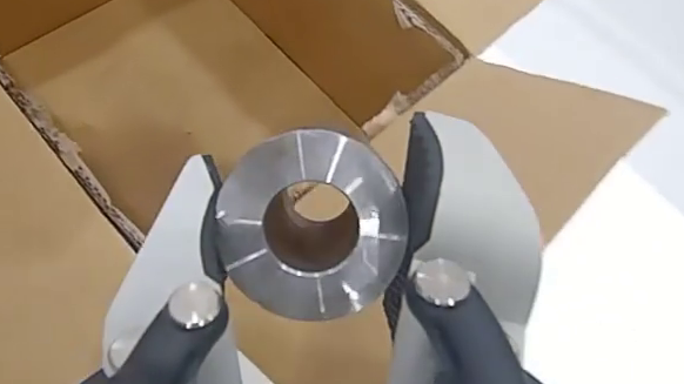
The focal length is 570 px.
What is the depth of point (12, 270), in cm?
25.3
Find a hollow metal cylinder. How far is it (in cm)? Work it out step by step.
Location: (301, 257)
Edge pixels: (301, 129), (321, 319)
Size in pixels = sqrt((321 - 301)**2 + (319 - 129)**2) = 191 px
Real size ~ 3.7 cm
Depth = focal length * real size / size in pixels = 570 * 3.7 / 191 = 11.0 cm
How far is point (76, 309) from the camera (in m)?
0.252
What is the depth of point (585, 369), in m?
0.450
